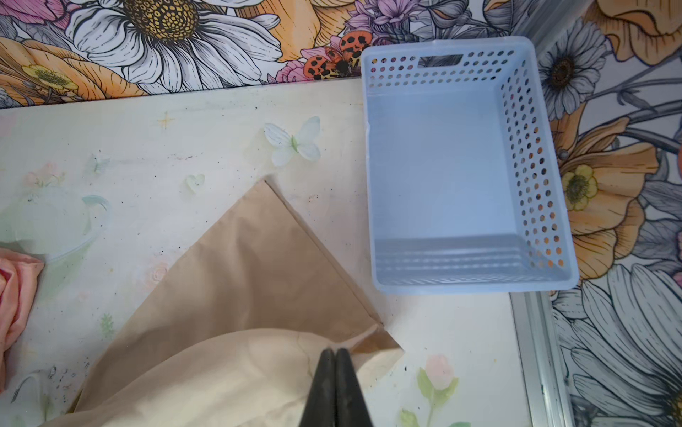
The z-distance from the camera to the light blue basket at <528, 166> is 0.356 m.
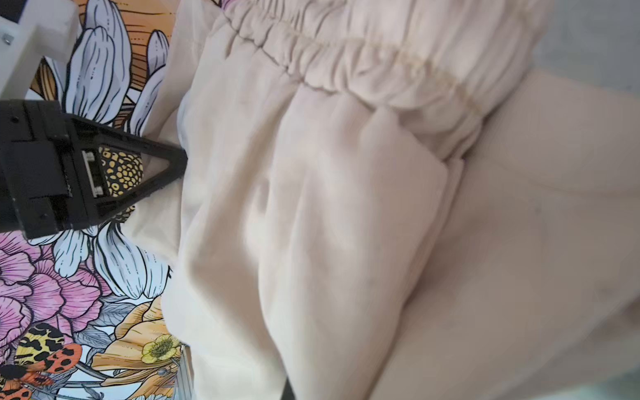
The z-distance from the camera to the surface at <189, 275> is 0.109 m.
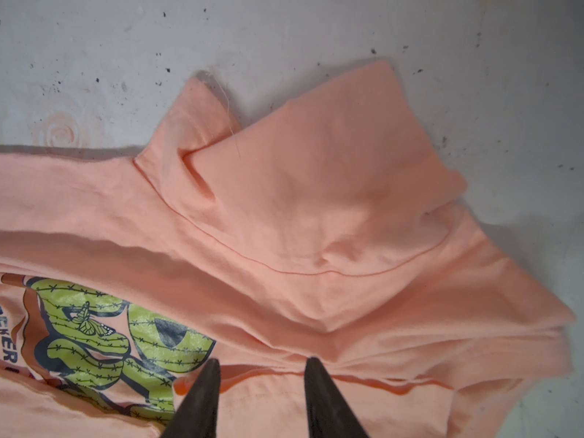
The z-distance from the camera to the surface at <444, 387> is 0.176 m.
